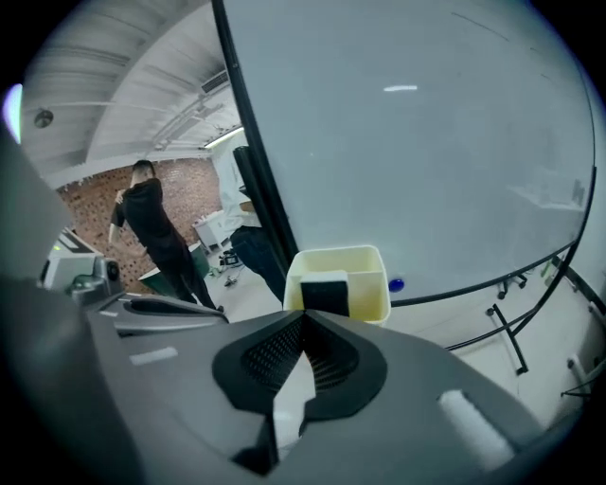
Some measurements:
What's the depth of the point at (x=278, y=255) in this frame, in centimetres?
It's 21.5 cm away.
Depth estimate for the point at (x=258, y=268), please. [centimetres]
About 71.7 cm.
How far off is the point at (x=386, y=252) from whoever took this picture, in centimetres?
Close to 20.3 cm.
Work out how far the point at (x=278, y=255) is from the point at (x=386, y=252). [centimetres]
About 16.7 cm, straight-line.
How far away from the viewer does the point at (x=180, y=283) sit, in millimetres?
Looks like 1034 mm.
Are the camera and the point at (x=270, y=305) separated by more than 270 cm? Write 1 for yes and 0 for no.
0
